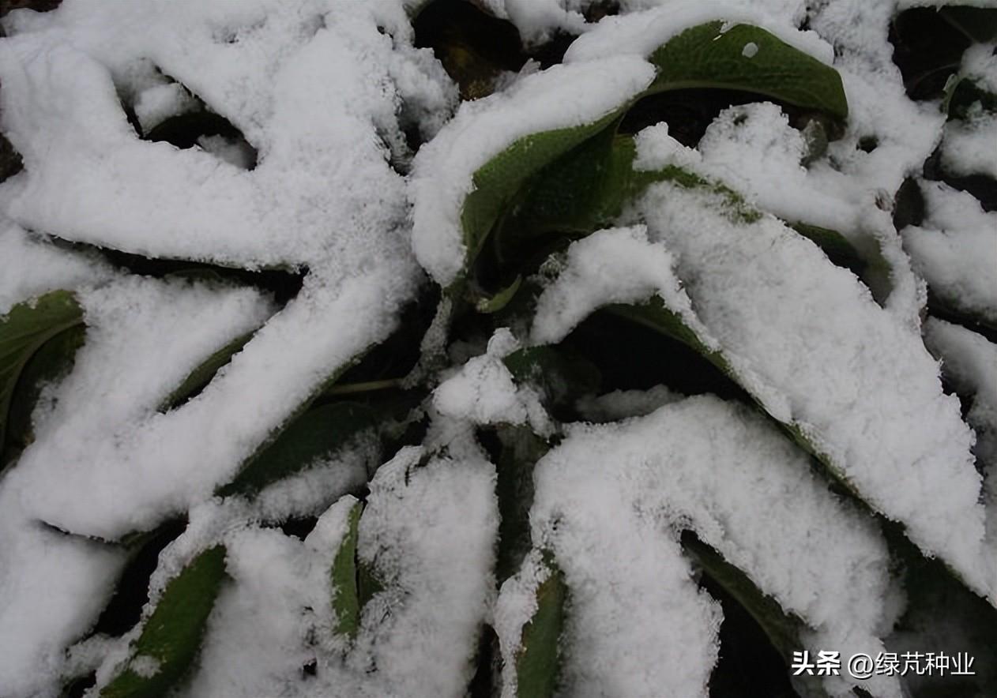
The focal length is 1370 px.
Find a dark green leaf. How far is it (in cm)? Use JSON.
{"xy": [748, 67], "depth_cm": 61.4}
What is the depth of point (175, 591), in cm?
54.8
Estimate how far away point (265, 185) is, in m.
0.61
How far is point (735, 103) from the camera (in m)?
0.65
